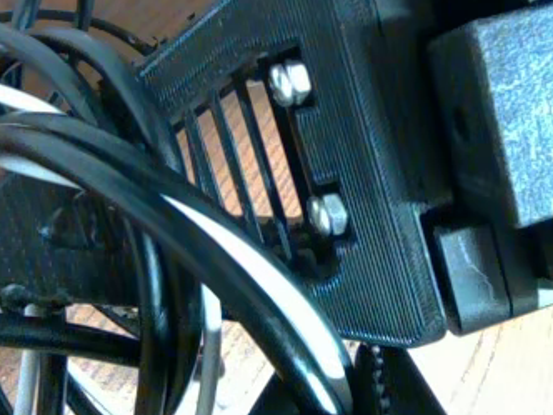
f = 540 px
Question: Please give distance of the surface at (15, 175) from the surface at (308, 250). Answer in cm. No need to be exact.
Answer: I'd say 5 cm.

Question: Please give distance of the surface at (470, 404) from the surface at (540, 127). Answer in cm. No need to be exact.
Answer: I'd say 26 cm.

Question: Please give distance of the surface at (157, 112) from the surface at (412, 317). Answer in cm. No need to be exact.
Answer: I'd say 5 cm.

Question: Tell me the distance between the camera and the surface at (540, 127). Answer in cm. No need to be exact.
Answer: The depth is 6 cm.

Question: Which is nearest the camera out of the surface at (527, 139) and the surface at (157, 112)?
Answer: the surface at (527, 139)

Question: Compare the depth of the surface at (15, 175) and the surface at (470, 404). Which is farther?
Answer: I think the surface at (470, 404).

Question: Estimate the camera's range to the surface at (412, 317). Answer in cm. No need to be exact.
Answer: Somewhere near 8 cm.

